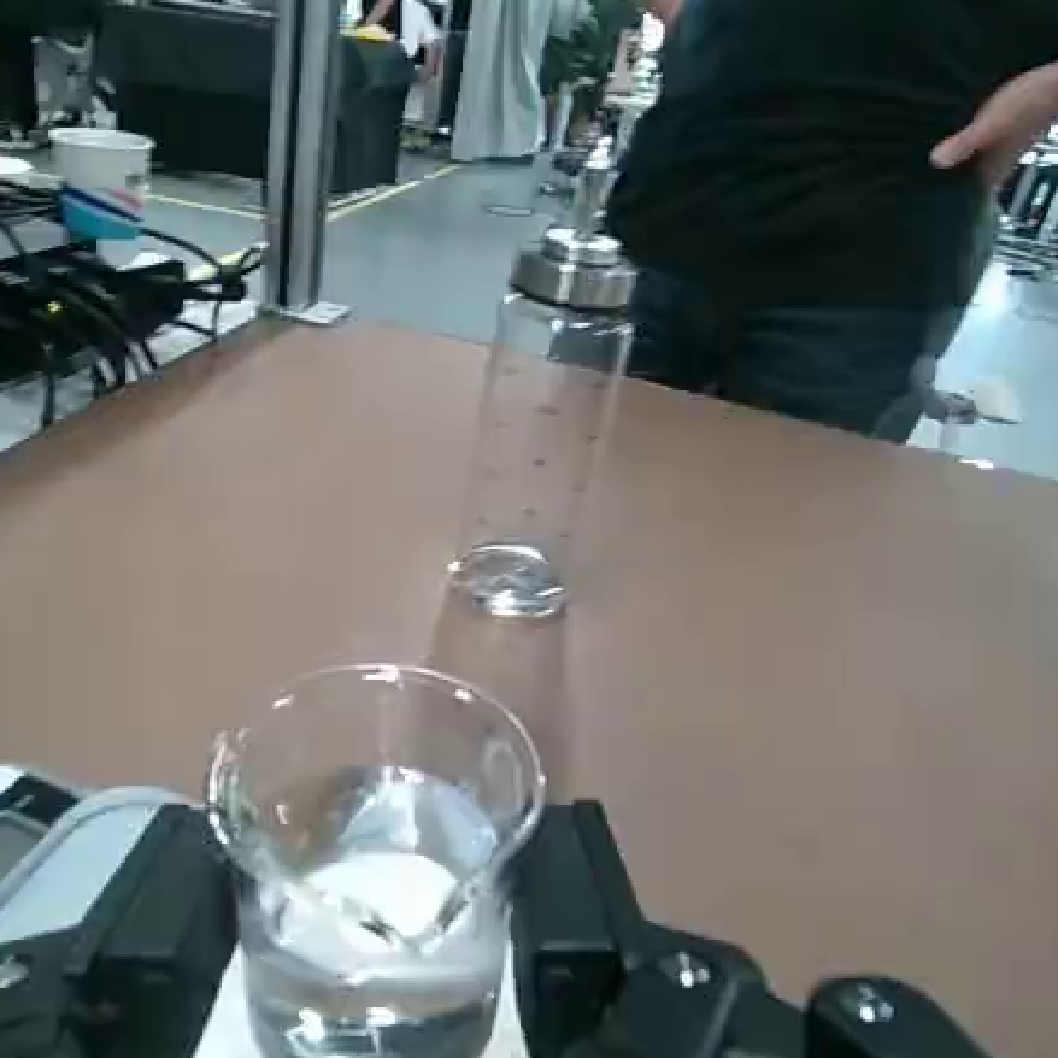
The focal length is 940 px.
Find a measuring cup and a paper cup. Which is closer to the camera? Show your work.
Measuring cup: at (377, 798), depth ≈ 15.2 cm
Paper cup: at (104, 162), depth ≈ 66.9 cm
Compare the depths: 15.2 < 66.9
Closer to the camera: measuring cup
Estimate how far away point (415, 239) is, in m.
4.584
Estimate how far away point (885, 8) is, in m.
0.744
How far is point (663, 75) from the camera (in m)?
0.890
